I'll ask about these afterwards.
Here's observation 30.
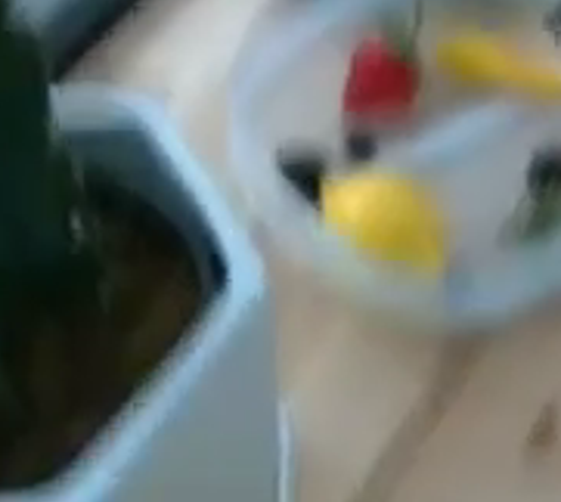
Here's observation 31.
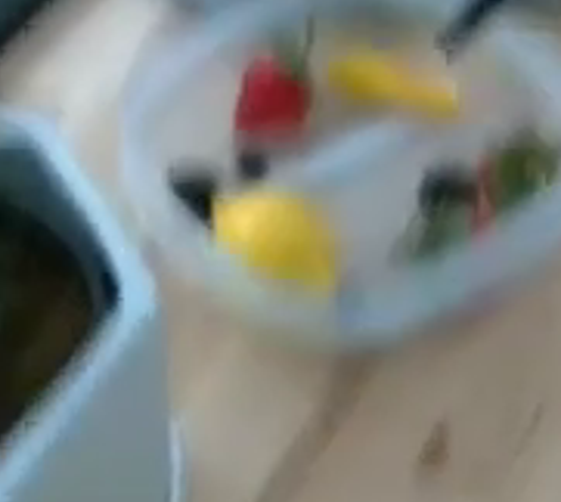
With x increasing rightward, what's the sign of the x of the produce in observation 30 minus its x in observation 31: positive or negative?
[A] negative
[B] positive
[B]
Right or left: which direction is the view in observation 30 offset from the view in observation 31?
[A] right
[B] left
[B]
